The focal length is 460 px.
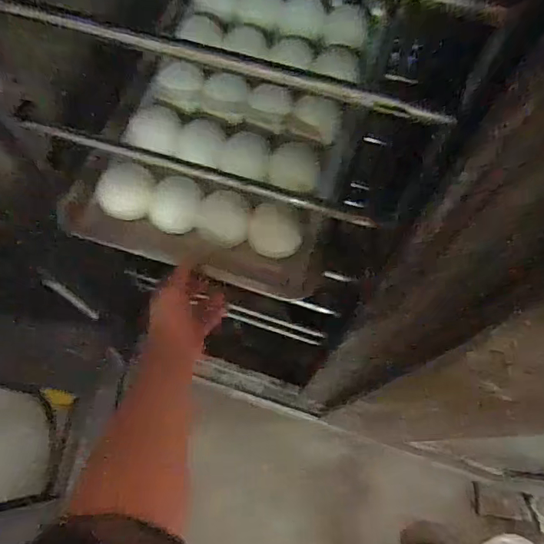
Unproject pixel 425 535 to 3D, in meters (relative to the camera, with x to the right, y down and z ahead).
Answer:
(0.449, 0.772, 1.335)

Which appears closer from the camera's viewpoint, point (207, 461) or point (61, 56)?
point (61, 56)

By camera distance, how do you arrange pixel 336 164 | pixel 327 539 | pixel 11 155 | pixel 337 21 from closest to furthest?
pixel 11 155
pixel 336 164
pixel 337 21
pixel 327 539

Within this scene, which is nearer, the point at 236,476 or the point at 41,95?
the point at 41,95

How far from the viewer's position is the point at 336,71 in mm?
784

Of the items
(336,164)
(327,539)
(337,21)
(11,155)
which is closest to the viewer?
(11,155)

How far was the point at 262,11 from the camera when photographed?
0.81m

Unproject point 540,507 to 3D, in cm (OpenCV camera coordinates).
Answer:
(73.3, 64.4, 125.7)

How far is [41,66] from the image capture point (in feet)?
1.99

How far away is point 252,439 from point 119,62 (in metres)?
1.20

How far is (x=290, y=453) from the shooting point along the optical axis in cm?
149.3

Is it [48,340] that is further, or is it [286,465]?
[286,465]

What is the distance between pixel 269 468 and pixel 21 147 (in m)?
1.24

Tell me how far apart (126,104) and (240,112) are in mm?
174

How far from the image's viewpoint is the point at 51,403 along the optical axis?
31.45 inches

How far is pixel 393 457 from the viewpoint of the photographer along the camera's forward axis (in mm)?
1427

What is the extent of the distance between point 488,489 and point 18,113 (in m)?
1.46

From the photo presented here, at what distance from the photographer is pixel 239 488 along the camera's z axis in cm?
146.9

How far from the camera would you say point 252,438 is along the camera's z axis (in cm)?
150.7

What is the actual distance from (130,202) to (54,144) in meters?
0.12

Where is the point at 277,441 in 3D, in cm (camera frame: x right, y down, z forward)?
(1.8, 55.9, 149.9)

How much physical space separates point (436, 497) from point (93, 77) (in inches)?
54.52

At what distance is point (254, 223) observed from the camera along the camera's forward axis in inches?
26.33
